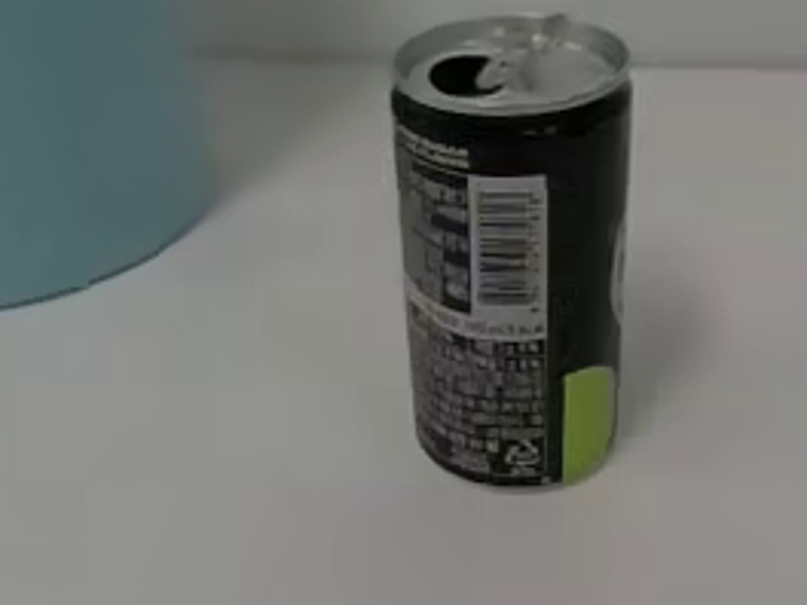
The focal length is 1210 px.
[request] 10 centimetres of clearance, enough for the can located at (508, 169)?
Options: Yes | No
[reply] Yes
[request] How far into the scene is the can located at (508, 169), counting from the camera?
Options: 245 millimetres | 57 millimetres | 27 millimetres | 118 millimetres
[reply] 245 millimetres
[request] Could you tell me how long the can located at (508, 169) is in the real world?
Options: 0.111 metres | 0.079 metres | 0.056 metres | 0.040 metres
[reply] 0.111 metres
